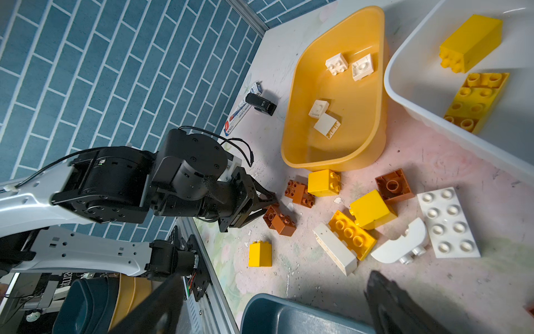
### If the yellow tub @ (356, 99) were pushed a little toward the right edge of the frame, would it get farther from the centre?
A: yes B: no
A

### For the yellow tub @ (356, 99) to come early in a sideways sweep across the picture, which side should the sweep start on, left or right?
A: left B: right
B

